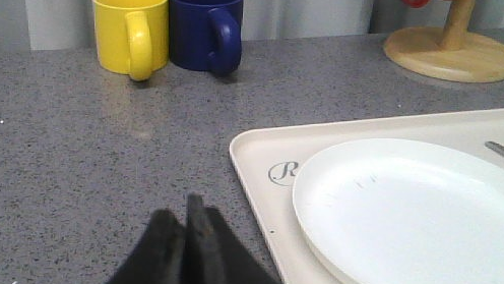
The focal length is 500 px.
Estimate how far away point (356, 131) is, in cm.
46.8
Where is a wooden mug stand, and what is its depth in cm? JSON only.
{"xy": [450, 53], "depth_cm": 60.8}
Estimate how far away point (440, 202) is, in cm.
38.6
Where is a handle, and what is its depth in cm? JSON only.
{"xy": [140, 53], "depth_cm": 52.3}
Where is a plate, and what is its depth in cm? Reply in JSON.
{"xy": [402, 217], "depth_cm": 37.1}
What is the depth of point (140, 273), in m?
0.088
